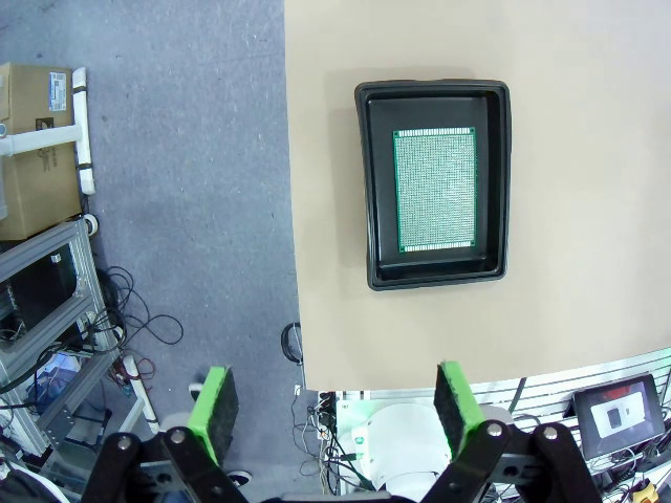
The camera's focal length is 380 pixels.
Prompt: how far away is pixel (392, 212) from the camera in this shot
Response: ~14.2 in

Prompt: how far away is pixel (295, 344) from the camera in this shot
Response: ~57.3 in

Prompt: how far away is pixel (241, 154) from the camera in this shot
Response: ~46.8 in

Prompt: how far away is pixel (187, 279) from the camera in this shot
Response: ~53.6 in

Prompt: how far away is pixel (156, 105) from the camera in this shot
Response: ~44.2 in

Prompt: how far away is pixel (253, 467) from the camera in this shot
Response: ~70.0 in

